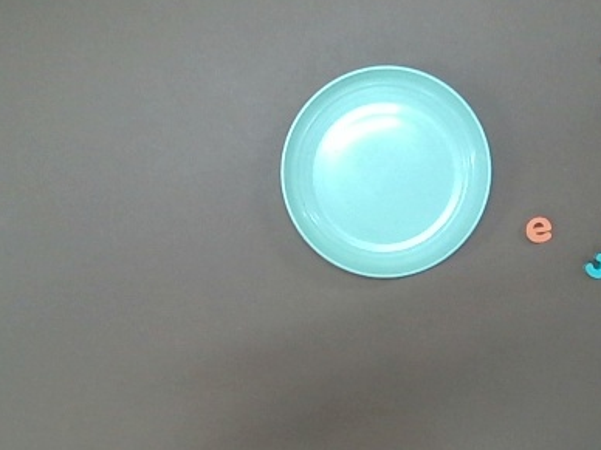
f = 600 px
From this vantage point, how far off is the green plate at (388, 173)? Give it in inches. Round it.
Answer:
23 in.
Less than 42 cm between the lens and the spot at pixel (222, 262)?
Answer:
No.
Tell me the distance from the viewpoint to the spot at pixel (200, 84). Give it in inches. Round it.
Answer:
23 in.
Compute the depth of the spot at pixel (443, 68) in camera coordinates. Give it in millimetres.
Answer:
580 mm.
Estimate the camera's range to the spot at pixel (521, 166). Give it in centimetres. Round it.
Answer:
58 cm.
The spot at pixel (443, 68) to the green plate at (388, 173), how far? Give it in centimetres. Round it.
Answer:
11 cm.
